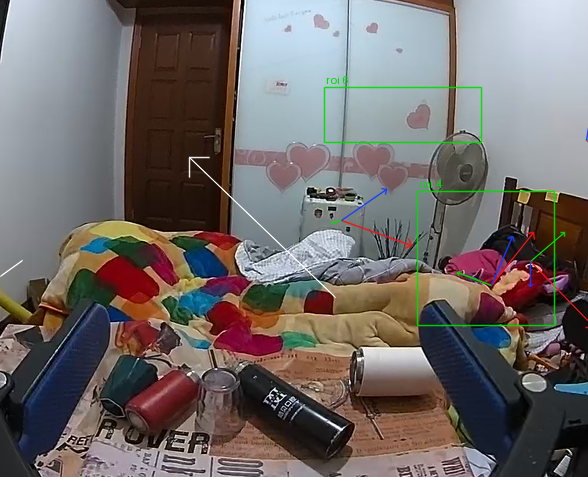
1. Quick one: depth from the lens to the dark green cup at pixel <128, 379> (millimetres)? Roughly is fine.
482 mm.
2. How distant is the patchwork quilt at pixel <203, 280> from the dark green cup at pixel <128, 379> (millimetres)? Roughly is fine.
Roughly 698 mm in a straight line.
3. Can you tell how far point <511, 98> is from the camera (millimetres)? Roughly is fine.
About 1681 mm from the camera.
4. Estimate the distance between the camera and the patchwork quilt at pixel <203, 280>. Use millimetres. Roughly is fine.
It's roughly 1174 mm from the lens.
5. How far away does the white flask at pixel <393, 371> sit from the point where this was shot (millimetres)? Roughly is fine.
Depth: 545 mm.
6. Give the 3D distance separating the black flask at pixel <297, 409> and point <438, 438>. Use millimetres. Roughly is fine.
About 230 mm.
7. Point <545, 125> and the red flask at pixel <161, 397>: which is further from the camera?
Point <545, 125> is farther.
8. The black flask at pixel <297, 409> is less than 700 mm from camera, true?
Yes.
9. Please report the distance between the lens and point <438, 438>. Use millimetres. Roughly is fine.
About 476 mm.
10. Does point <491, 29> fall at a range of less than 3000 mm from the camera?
Yes.
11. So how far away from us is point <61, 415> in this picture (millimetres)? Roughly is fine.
Depth: 75 mm.
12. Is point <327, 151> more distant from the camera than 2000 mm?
Yes.
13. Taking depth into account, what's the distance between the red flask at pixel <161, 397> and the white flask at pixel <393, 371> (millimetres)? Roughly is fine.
Around 349 mm.
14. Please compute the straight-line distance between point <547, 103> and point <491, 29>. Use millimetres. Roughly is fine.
My estimate is 718 mm.
